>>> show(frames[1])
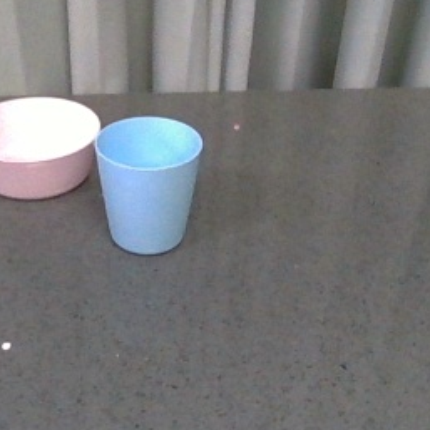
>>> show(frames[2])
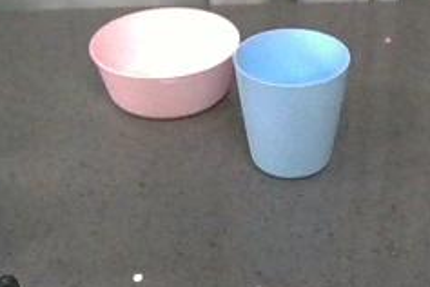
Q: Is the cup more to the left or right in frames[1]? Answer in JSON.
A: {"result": "left"}
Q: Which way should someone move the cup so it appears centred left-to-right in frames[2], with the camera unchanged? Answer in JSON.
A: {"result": "left"}
